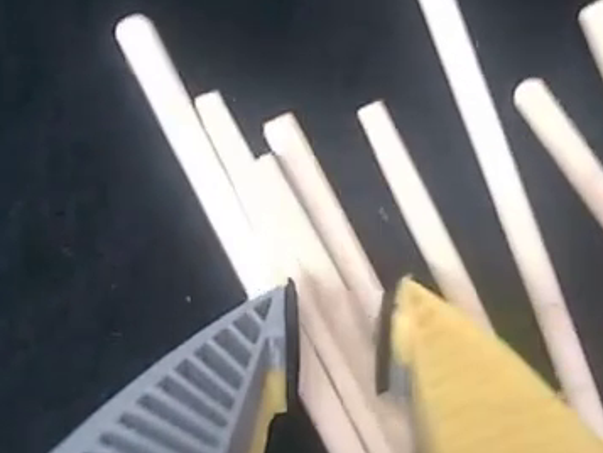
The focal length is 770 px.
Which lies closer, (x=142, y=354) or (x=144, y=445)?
(x=144, y=445)

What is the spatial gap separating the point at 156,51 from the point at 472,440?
81 millimetres

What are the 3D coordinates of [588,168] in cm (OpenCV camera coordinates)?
(5.2, -1.1, 13.5)

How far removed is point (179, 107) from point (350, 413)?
2.43 inches

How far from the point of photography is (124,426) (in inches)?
3.95

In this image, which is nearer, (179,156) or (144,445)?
(144,445)

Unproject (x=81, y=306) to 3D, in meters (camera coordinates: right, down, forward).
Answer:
(-0.037, 0.014, 0.136)

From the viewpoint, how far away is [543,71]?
0.133m

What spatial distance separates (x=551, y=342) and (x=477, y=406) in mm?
45

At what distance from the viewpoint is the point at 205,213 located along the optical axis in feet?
0.441

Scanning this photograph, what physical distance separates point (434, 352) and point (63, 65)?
0.076 metres

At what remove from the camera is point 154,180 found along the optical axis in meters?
0.133

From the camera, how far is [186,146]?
13.3 cm

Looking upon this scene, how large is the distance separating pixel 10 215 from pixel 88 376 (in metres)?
0.030

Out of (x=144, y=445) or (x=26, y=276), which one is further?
(x=26, y=276)

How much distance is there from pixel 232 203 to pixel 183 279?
0.051 feet

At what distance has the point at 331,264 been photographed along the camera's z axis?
136mm

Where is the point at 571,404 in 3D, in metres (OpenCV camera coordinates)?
(0.050, 0.033, 0.139)

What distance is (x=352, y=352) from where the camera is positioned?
0.138 metres

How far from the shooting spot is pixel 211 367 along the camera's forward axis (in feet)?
0.368

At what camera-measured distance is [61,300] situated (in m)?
0.135
